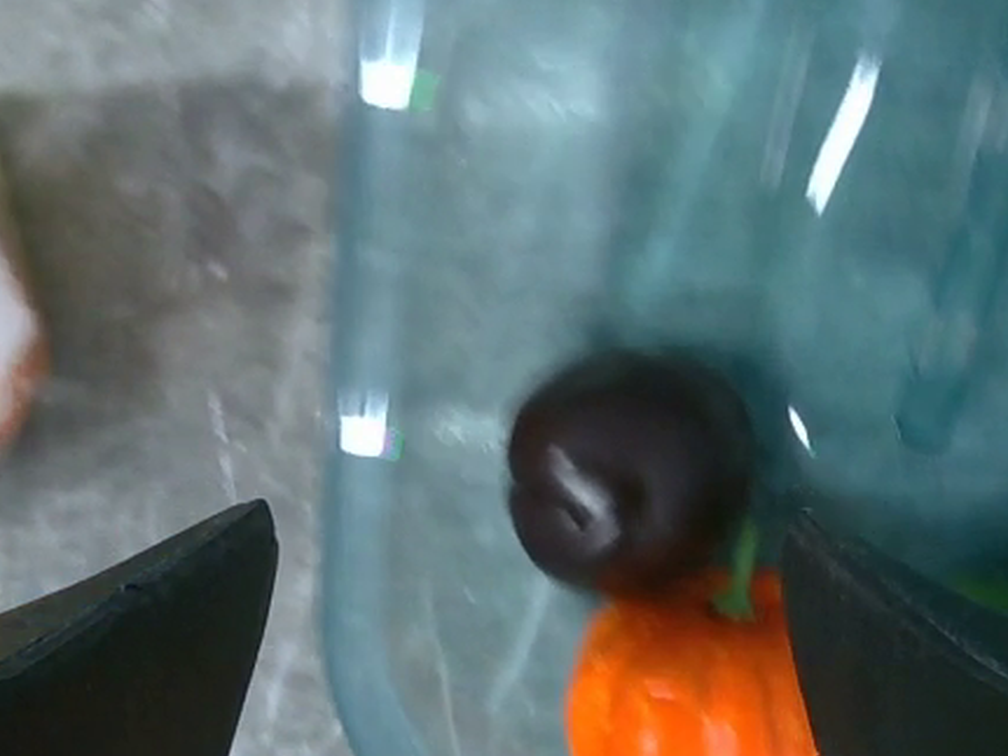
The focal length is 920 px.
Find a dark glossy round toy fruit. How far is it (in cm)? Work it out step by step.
Position in the image: (632, 450)
Opposite edges: (631, 352), (631, 593)
Size in pixels = 593 − 352 = 241 px
Physical size ≈ 5.8 cm
Depth = focal length × physical size / size in pixels = 920 × 5.8 / 241 = 22.1 cm
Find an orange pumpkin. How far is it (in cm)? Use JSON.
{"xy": [688, 731], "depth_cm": 20.0}
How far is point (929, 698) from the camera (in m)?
0.09
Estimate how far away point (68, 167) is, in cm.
31.9
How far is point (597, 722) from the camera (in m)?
0.22
